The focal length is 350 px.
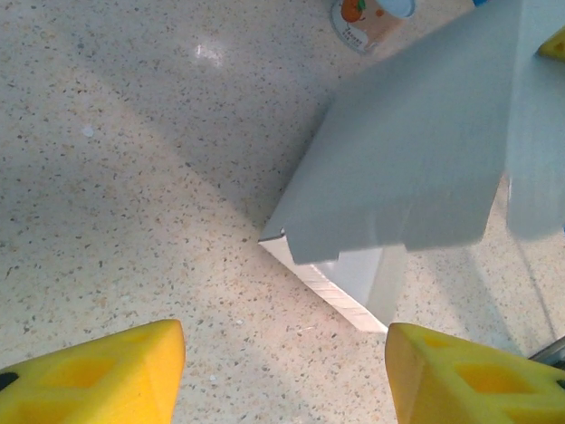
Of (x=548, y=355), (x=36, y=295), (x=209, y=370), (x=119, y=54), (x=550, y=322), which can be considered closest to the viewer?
(x=36, y=295)

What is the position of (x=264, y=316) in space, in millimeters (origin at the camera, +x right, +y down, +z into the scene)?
(-14, 81, 272)

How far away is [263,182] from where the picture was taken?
306 millimetres

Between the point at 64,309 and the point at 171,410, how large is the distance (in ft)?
0.537

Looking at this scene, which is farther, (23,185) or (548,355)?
(548,355)

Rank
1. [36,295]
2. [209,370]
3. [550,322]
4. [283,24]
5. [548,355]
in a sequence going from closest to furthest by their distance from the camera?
[36,295]
[209,370]
[283,24]
[548,355]
[550,322]

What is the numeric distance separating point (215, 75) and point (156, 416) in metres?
0.293

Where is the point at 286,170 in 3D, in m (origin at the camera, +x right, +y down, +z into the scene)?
(0.004, -0.038, 0.322)

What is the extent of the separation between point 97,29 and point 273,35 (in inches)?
6.66

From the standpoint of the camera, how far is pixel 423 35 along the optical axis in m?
0.513

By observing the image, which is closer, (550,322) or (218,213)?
(218,213)

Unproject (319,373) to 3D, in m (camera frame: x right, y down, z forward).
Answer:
(0.029, 0.129, 0.281)

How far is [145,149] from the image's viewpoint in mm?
264

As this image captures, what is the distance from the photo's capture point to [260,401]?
0.827ft

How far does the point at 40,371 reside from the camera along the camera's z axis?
0.211 feet

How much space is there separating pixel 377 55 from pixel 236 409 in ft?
1.367

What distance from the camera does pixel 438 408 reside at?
0.063 m

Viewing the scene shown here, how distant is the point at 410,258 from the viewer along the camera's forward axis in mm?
368

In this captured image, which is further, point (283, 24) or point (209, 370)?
point (283, 24)

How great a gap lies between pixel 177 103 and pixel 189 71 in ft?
0.120

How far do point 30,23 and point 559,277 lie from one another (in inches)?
26.49

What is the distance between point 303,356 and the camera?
27.9 cm

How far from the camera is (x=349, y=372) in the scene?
0.295 meters
